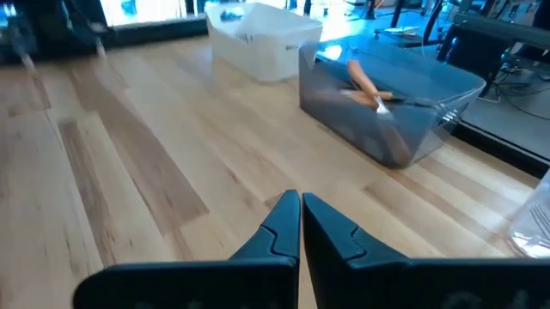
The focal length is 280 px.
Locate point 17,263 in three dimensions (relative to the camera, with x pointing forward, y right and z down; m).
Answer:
(0.200, -0.189, 0.078)

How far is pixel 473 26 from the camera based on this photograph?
7.478ft

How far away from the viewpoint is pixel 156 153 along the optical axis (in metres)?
0.306

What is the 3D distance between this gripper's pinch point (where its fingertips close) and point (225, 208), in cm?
15.9

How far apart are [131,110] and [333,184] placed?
280mm

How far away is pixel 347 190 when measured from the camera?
28.1cm

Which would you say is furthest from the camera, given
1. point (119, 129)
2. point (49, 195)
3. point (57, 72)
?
point (57, 72)

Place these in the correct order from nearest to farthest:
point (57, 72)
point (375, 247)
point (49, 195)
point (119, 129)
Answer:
point (375, 247) < point (49, 195) < point (119, 129) < point (57, 72)

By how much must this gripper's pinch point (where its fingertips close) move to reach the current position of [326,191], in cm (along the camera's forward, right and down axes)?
(16.9, 3.5, 1.8)

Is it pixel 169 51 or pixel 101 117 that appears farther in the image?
pixel 169 51

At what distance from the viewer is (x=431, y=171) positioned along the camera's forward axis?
1.027 feet

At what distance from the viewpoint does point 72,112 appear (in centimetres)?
35.7

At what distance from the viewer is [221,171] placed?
29.1cm

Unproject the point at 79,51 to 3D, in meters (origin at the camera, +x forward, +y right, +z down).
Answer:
(0.494, -0.359, -0.185)

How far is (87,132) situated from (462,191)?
425 millimetres

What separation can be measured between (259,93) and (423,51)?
3221 millimetres

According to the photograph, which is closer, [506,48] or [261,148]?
[261,148]

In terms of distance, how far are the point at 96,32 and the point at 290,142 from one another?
453 millimetres

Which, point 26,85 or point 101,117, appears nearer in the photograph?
point 101,117

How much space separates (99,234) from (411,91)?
16.12 inches

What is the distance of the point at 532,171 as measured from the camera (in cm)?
32.0

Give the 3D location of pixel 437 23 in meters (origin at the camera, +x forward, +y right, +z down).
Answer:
(3.190, 1.819, -1.520)

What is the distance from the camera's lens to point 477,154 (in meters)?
0.342

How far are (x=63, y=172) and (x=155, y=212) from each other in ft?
0.374

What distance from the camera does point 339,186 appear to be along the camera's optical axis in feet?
0.936

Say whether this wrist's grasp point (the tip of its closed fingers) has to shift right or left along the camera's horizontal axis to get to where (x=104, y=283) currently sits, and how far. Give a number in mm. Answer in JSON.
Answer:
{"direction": "left", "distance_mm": 32}

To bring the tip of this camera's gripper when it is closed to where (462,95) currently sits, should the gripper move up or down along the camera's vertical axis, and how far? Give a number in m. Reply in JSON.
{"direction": "up", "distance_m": 0.080}
